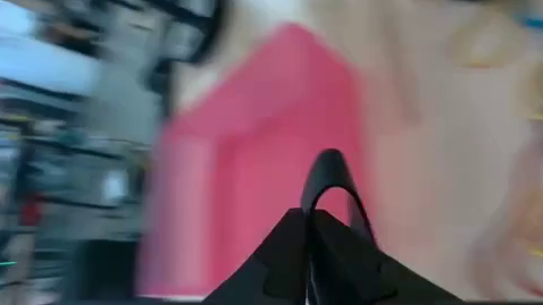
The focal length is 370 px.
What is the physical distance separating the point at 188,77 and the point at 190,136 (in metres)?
0.181

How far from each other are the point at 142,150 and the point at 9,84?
1707 millimetres

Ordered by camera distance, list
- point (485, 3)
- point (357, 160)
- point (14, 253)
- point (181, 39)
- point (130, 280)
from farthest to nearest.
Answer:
1. point (14, 253)
2. point (130, 280)
3. point (181, 39)
4. point (357, 160)
5. point (485, 3)

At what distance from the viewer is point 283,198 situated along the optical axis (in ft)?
1.074

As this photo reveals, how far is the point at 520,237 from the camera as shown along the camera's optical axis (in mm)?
174

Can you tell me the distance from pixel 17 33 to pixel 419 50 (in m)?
4.604

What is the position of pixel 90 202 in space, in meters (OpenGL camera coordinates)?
(-1.613, -0.446, -3.266)

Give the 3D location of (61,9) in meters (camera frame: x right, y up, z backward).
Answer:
(-2.357, 1.609, -4.158)

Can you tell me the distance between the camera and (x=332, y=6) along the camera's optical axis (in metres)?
0.332

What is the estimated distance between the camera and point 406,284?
6.3 cm

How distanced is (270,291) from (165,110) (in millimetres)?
568

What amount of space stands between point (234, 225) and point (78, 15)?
4.757 meters

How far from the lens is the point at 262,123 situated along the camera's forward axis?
1.236ft

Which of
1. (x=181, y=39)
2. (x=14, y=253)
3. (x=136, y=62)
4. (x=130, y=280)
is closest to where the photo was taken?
(x=181, y=39)

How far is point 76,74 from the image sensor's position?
421.8 cm

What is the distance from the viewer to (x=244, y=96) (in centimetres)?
35.1

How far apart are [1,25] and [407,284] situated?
15.363ft

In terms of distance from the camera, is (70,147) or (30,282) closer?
(30,282)

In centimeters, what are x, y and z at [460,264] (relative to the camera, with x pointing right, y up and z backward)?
(10.2, -6.1, -19.5)

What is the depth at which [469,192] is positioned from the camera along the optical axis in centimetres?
19.9

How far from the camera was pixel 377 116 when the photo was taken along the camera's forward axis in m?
0.263

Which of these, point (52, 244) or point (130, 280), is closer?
point (130, 280)

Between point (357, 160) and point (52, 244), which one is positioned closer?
point (357, 160)
